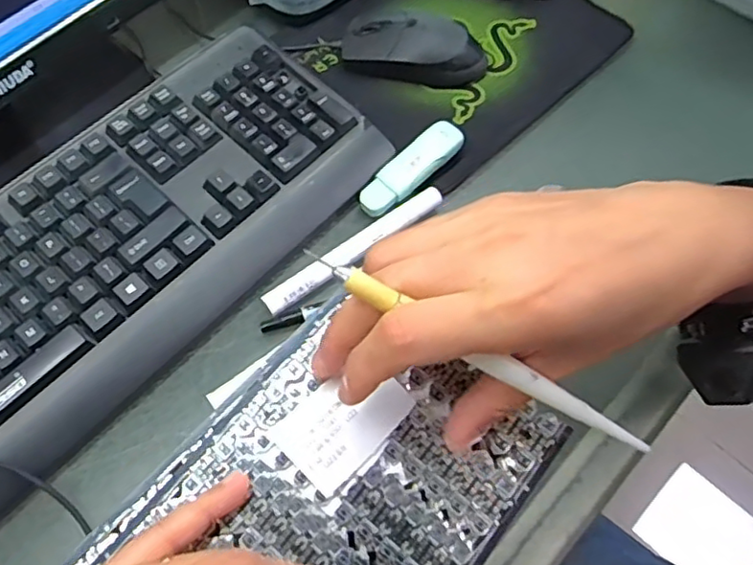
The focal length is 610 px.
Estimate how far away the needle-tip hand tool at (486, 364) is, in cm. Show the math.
Opposite edges: (304, 252), (647, 451)
Physical size across the view ≈ 14.7 cm
Size in pixels = √((647 − 304)² + (451 − 252)²) = 397 px
Distance from the camera = focal length × physical size ÷ size in pixels = 610 × 14.7 ÷ 397 = 22.6 cm
